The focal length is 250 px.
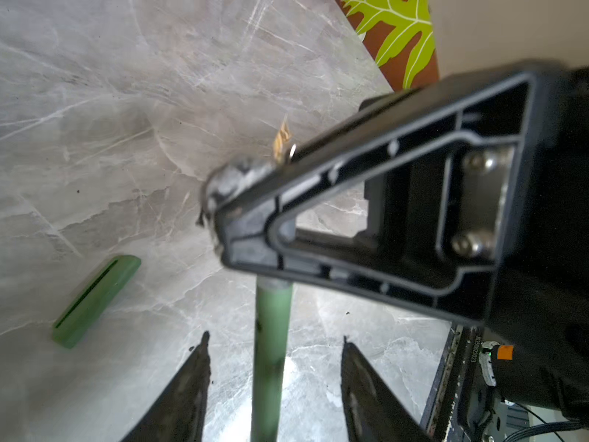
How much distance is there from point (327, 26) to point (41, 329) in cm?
52.9

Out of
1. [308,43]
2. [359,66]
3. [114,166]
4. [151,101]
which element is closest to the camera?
[114,166]

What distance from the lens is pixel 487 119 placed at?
0.200 feet

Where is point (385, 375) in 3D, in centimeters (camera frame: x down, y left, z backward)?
(15.0, -9.3, -26.7)

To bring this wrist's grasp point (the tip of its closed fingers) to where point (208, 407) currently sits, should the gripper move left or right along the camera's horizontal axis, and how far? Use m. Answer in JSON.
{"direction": "left", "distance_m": 0.052}

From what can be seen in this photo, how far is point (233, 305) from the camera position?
199 mm

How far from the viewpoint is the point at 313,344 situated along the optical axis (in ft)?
0.755

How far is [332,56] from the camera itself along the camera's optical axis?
41.8cm

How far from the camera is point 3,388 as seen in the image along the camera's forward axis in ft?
0.388

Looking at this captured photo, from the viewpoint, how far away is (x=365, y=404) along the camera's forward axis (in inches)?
2.92

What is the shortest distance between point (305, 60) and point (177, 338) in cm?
37.4

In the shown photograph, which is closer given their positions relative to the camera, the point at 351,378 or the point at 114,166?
the point at 351,378

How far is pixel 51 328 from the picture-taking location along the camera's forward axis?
0.443ft

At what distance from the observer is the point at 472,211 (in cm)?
7.0

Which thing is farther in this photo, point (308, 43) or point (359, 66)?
point (359, 66)

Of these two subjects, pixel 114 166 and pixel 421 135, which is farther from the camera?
pixel 114 166

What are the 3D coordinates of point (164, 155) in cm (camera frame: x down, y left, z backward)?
(-5.2, 11.2, -20.4)

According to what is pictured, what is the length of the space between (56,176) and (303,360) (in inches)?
9.08

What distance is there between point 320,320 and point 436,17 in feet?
0.719

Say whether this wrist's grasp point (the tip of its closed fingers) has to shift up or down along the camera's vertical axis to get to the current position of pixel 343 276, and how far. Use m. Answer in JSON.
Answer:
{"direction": "up", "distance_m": 0.035}

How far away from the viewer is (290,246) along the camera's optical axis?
0.218 ft

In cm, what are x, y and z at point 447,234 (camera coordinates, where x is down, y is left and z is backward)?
(0.4, -4.3, -7.3)

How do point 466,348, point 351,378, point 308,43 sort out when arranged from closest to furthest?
point 351,378 → point 466,348 → point 308,43

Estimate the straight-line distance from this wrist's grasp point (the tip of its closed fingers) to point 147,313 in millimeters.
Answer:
117

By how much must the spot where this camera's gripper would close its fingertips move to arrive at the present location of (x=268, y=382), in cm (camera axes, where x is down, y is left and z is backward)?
(0.2, 0.1, 1.0)

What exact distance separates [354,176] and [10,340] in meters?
0.195

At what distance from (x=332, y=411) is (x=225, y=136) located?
0.257 meters
